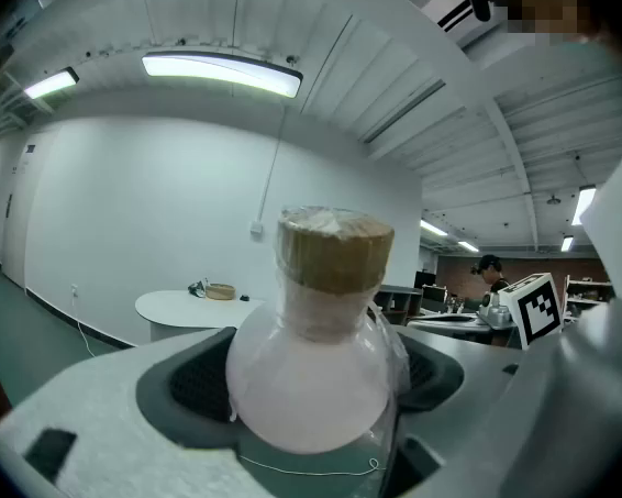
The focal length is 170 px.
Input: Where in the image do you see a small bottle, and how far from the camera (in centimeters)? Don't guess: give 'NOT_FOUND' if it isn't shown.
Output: (309, 377), 5.5 centimetres
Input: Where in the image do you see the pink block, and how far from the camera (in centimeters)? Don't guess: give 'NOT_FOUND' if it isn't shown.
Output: NOT_FOUND
